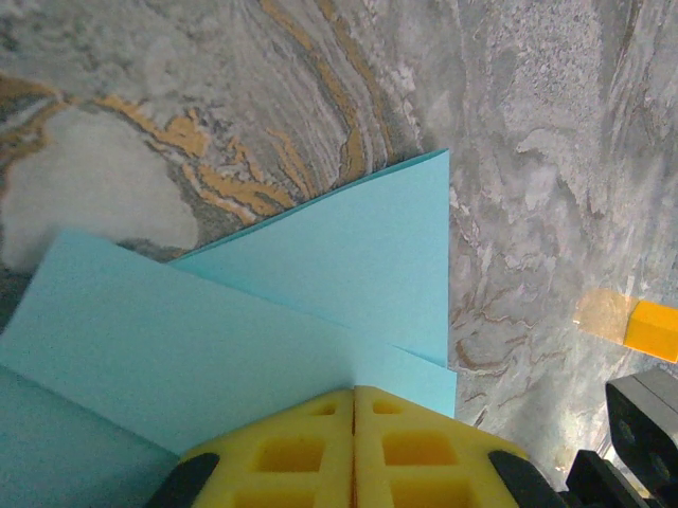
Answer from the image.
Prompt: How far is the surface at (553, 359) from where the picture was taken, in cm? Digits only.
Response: 21.1

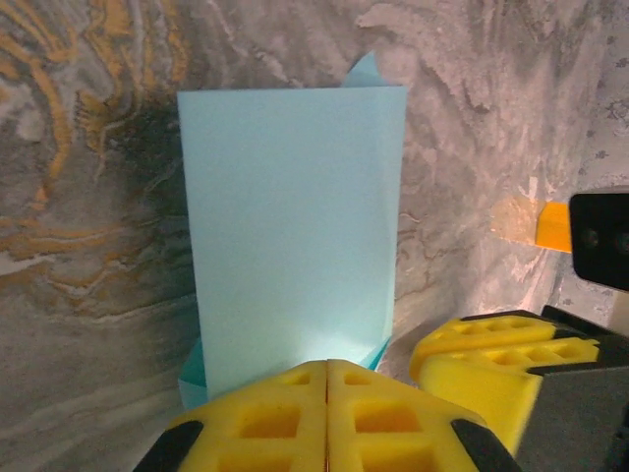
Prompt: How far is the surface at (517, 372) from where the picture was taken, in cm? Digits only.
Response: 12.7

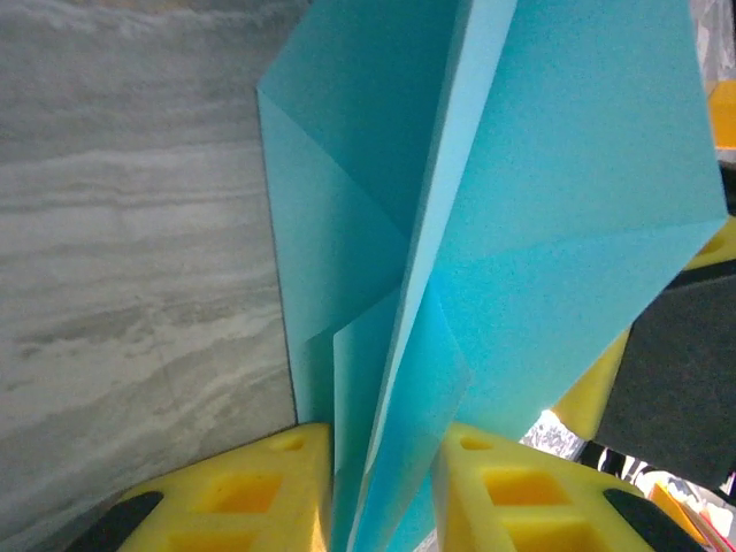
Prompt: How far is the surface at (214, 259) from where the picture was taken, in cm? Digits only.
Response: 6.9

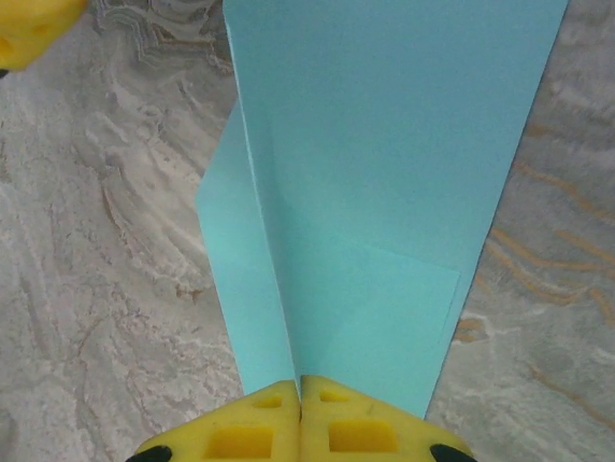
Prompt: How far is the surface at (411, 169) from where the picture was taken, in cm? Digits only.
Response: 12.0

